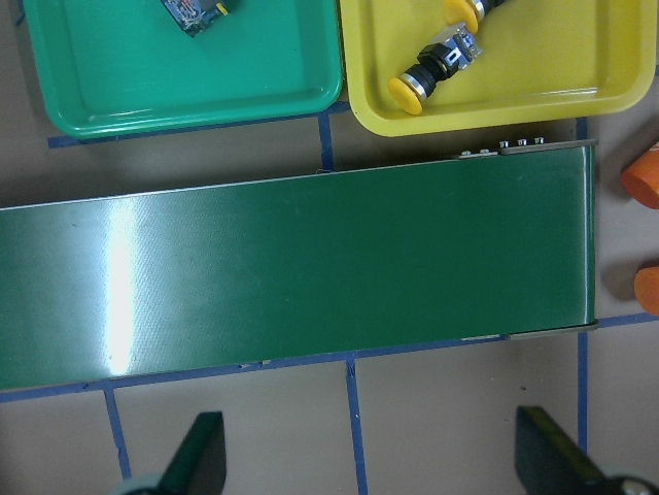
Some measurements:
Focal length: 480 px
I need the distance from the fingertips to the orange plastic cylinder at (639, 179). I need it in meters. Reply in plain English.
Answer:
Straight-line range from the fingertips to the orange plastic cylinder at (639, 179): 0.388 m.
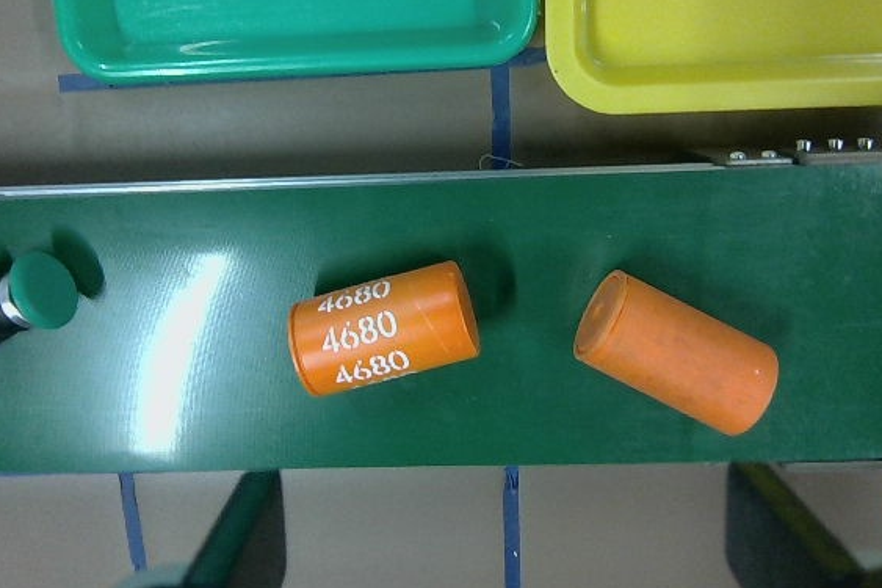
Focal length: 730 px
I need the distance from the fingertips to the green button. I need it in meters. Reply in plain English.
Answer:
Straight-line range from the fingertips to the green button: 0.282 m.
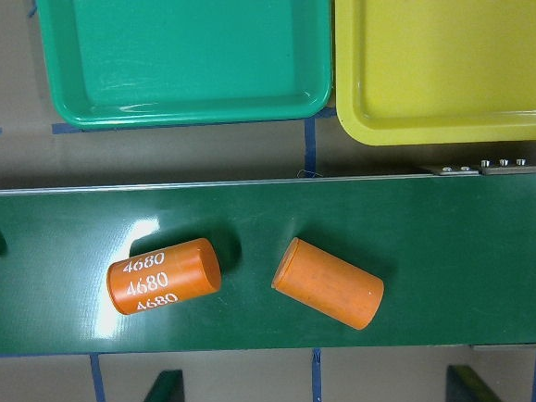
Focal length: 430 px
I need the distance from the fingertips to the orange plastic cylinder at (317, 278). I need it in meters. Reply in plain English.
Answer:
Straight-line range from the fingertips to the orange plastic cylinder at (317, 278): 0.178 m.
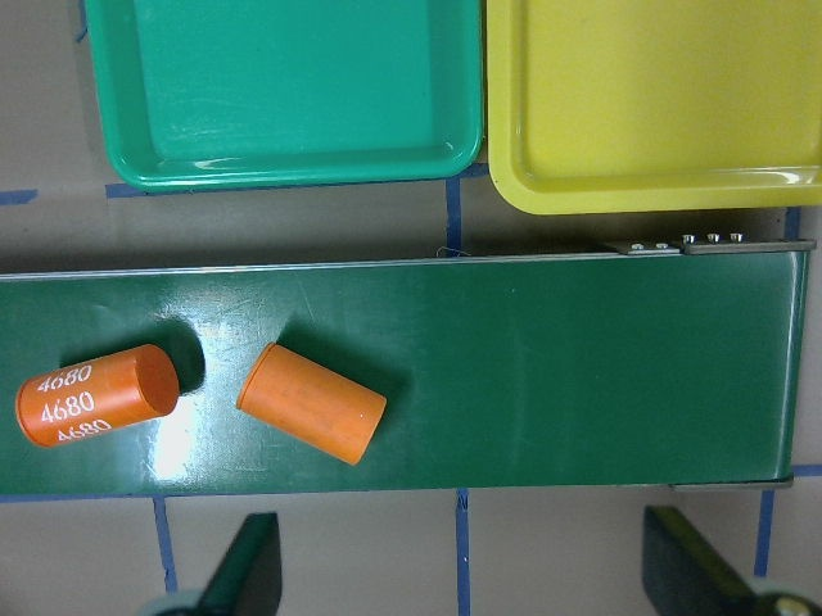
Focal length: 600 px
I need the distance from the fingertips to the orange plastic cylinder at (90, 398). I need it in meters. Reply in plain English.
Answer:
Straight-line range from the fingertips to the orange plastic cylinder at (90, 398): 0.286 m.
